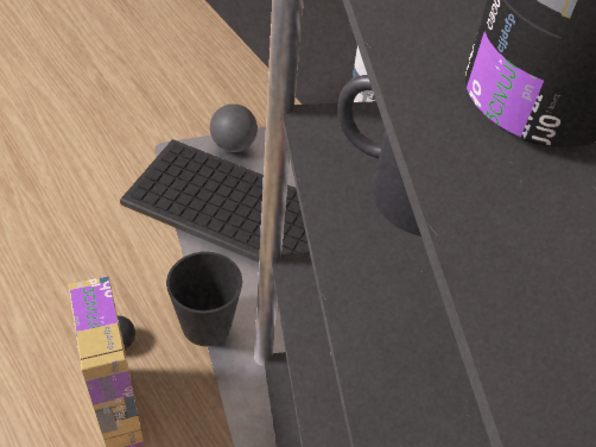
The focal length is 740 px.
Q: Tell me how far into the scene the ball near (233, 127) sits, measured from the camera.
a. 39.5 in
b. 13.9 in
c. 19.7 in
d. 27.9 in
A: a
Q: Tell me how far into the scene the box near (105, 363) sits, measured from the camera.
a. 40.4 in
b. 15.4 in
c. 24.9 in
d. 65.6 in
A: c
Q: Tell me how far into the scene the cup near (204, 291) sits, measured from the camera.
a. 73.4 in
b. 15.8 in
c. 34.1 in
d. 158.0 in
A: c
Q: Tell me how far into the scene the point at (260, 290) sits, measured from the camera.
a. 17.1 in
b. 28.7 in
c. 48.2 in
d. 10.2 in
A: b
